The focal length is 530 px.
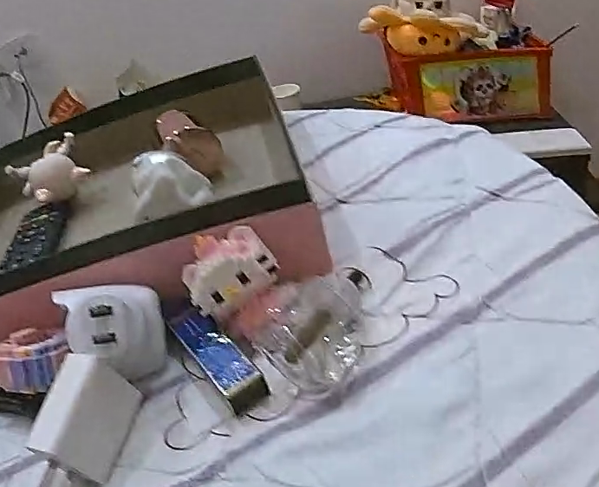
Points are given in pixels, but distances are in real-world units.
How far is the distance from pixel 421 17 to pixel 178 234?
0.821m

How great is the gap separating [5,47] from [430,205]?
119.2 cm

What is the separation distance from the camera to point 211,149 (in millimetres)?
381

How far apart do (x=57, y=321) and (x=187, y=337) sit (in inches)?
3.36

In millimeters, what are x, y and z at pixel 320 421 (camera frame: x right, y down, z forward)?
(10, 73, 214)

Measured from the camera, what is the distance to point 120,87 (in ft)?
3.505

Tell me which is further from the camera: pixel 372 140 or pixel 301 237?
pixel 372 140

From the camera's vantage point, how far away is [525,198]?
30.9 cm

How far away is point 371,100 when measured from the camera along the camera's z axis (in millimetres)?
1214

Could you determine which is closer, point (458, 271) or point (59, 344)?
point (59, 344)

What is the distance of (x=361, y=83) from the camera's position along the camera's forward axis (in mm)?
1252

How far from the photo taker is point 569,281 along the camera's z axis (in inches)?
9.88

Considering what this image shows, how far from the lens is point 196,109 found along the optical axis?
455 millimetres

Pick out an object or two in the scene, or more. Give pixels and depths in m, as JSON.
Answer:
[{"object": "white charger", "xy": [83, 420], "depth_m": 0.204}]

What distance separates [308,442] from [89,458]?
0.311ft

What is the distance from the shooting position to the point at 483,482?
0.585 ft

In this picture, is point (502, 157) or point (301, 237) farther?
point (502, 157)

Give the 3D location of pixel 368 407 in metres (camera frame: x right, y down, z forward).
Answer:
(0.030, 0.067, 0.215)
